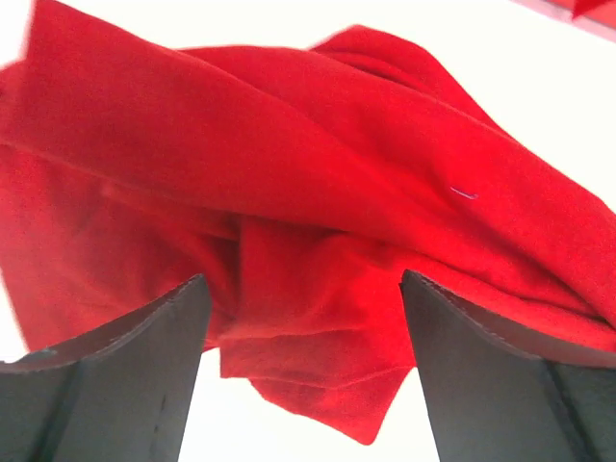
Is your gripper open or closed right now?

Your gripper is open.

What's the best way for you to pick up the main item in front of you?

Pinch a raised fold and lift.

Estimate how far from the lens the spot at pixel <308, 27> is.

216 mm

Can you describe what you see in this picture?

A crumpled red cloth lies on a white surface beneath two dark gripper fingers, with part of something else red in the top right corner.

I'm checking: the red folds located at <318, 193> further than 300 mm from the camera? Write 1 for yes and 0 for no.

0

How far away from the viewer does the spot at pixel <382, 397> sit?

201 mm

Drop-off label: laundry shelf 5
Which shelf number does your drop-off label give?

The label gives laundry shelf 5.

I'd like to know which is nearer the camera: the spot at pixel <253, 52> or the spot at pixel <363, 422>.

The spot at pixel <253, 52>

